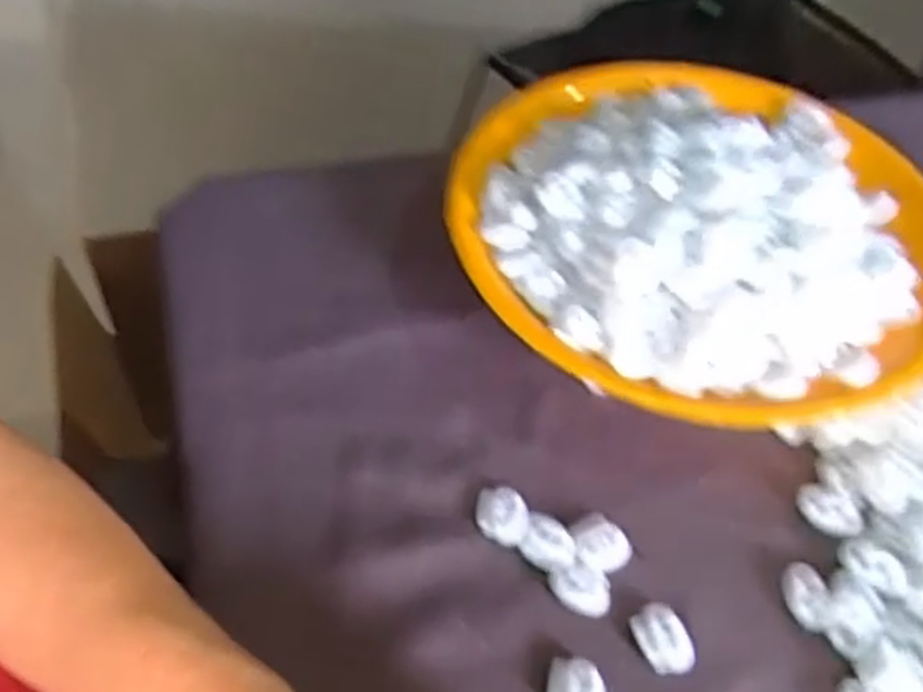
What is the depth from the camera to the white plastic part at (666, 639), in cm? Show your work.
Edges: (643, 606), (684, 674)
True span across the view ≈ 3.1 cm
Span in the image = √((684 − 643)² + (674 − 606)²) = 79 px
Focal length ≈ 860 px
Distance from the camera = focal length × true span ÷ span in the image = 860 × 3.1 ÷ 79 = 33.7 cm
